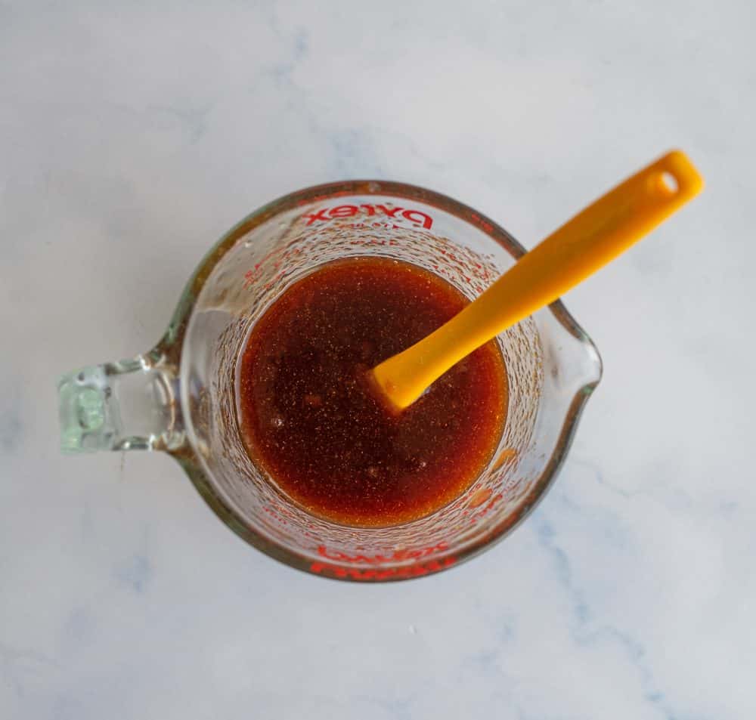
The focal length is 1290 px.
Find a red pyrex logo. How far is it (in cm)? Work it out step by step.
Location: (369, 212)
Edge pixels: (302, 215), (432, 218)
Span in the image = √((432 - 302)² + (218 - 215)²) = 130 px
True span ≈ 3.9 cm
Distance = focal length × true span / span in the image = 1290 × 3.9 / 130 = 38.7 cm
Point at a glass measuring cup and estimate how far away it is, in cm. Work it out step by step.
Location: (224, 320)
Edge pixels: (58, 384), (599, 377)
Span in the image = √((599 - 58)² + (384 - 377)²) = 541 px
True span ≈ 16.1 cm
Distance = focal length × true span / span in the image = 1290 × 16.1 / 541 = 38.4 cm
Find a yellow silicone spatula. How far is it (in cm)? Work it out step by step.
Location: (546, 273)
Edge pixels: (380, 393), (691, 166)
Span in the image = √((691 - 380)² + (393 - 166)²) = 385 px
True span ≈ 9.3 cm
Distance = focal length × true span / span in the image = 1290 × 9.3 / 385 = 31.2 cm
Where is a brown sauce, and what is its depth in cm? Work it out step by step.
Location: (342, 407)
Edge pixels: (292, 287), (439, 507)
Span in the image = √((439 - 292)² + (507 - 287)²) = 265 px
True span ≈ 8.6 cm
Distance = focal length × true span / span in the image = 1290 × 8.6 / 265 = 41.9 cm
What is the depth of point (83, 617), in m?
0.435
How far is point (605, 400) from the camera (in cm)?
45.1
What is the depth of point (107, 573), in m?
0.435
